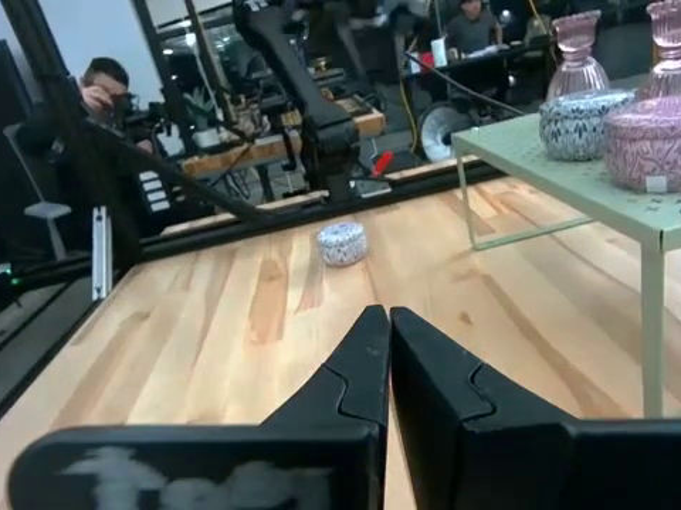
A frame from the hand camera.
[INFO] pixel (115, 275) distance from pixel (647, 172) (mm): 739
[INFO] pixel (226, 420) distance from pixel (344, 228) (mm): 288
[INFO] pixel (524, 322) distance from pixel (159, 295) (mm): 472
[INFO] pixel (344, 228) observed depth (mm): 583
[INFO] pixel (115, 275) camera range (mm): 751
